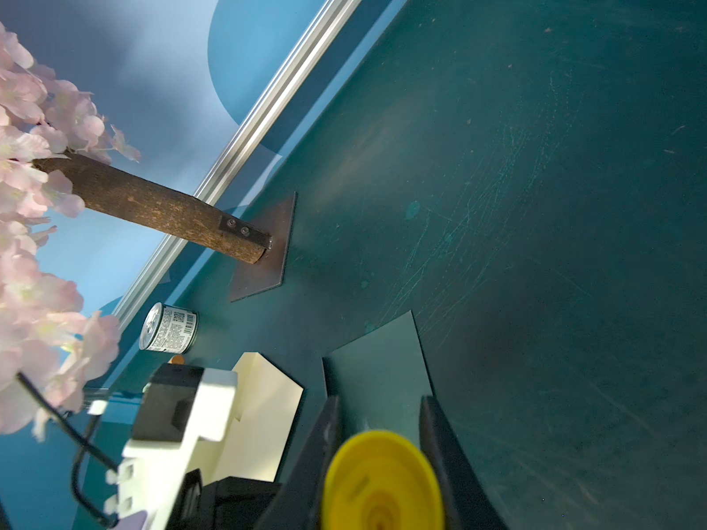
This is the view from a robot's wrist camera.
the yellow glue stick seen at (x=382, y=476) depth value: 7.4 centimetres
the point at (x=355, y=57) depth value: 48.0 centimetres
depth of the cream-yellow envelope seen at (x=264, y=413): 35.5 centimetres
